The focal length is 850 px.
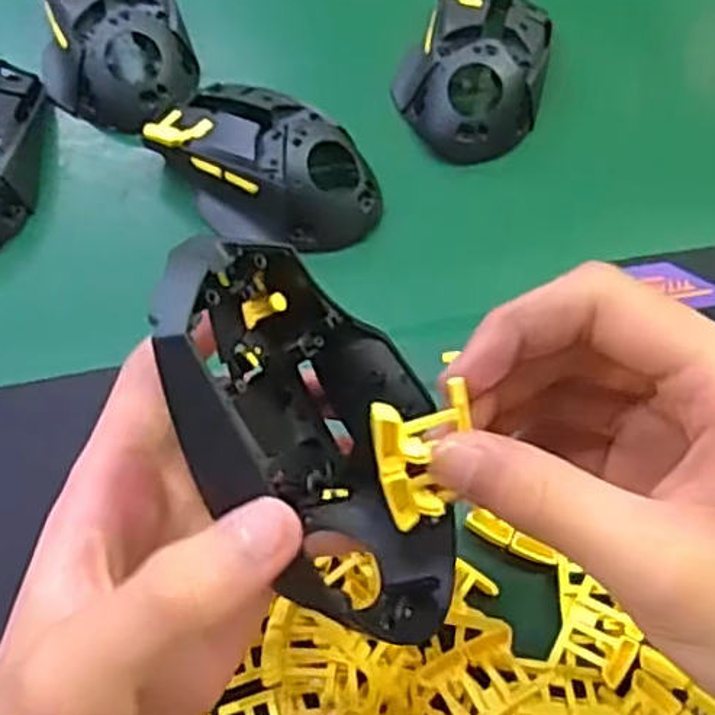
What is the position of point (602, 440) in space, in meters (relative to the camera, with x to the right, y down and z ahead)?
(0.075, 0.025, 0.257)

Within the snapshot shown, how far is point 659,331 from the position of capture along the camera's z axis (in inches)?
8.11

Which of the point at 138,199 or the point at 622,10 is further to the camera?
the point at 622,10

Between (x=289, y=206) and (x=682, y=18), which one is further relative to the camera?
(x=682, y=18)

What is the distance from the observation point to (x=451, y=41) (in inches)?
16.31

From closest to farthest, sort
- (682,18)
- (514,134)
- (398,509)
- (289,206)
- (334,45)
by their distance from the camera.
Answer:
(398,509) → (289,206) → (514,134) → (682,18) → (334,45)

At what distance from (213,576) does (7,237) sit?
26.6cm

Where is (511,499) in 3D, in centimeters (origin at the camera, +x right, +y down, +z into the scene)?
(3.8, 3.5, 21.2)

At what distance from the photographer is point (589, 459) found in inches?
10.26

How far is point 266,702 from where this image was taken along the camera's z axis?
0.30 meters

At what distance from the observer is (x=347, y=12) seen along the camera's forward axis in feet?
2.65

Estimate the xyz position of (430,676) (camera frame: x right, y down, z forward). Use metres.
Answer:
(0.025, 0.108, 0.291)

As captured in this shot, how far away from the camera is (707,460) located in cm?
20.2

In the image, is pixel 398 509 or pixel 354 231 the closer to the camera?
pixel 398 509

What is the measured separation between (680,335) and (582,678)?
151 millimetres

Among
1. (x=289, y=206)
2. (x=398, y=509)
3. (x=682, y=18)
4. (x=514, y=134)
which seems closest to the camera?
(x=398, y=509)

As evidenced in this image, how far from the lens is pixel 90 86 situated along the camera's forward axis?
0.42m

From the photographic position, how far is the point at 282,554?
19.0 centimetres

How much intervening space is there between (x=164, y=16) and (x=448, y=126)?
0.16 meters

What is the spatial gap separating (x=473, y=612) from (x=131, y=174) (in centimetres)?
26.2

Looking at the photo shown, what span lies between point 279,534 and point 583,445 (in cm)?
11.3

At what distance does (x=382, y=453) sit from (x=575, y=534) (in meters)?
0.05

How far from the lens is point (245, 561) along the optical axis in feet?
0.61
